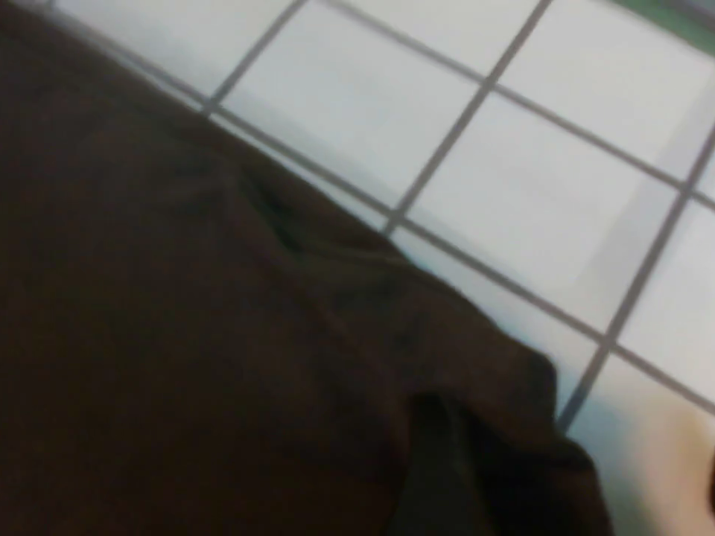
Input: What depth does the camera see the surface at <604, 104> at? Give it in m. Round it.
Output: 0.15 m, roughly.
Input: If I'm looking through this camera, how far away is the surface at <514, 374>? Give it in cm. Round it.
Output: Estimated at 13 cm.
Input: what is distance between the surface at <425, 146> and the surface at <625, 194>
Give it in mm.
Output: That's roughly 42 mm.
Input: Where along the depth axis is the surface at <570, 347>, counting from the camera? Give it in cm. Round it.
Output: Around 13 cm.
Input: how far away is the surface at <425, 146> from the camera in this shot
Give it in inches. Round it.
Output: Depth: 6 in.
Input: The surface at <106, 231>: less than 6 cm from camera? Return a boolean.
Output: False
